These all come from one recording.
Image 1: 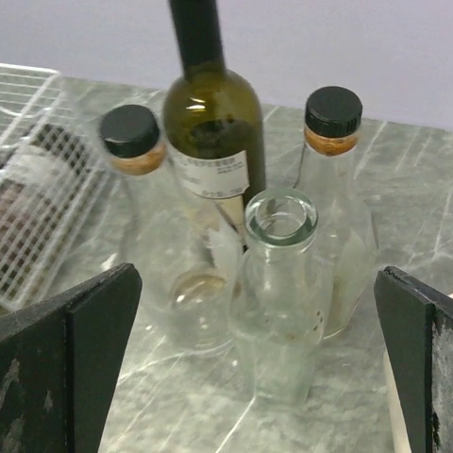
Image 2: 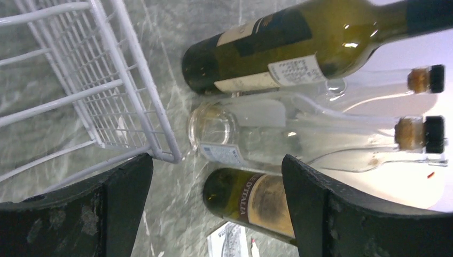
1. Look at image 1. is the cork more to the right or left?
right
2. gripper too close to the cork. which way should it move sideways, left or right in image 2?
left
